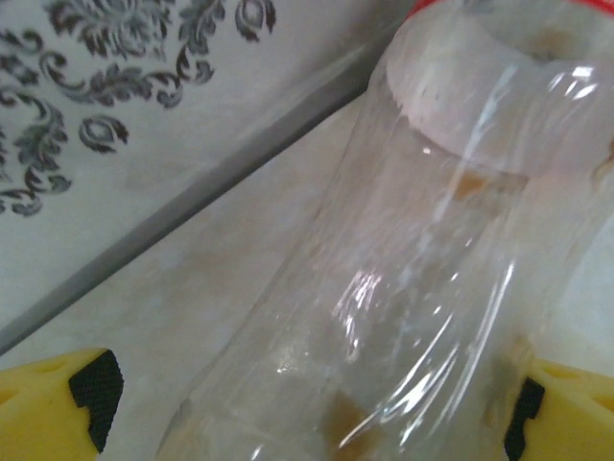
Question: Is the spot at pixel column 48, row 279 in excess of 30 cm from the lens? (yes/no)
Answer: no

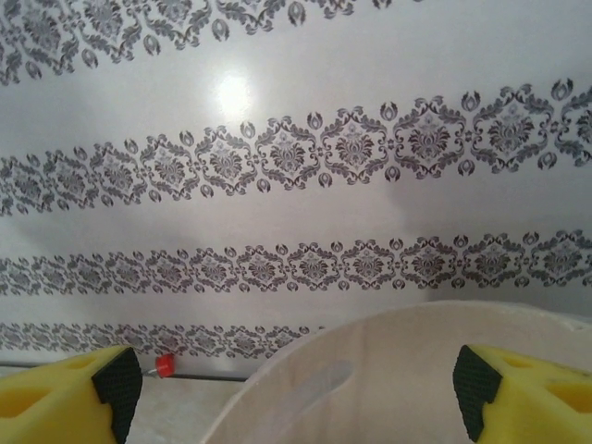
Question: Is the spot at pixel column 402, row 382 in excess of 10 cm from the lens? (yes/no)
Answer: yes

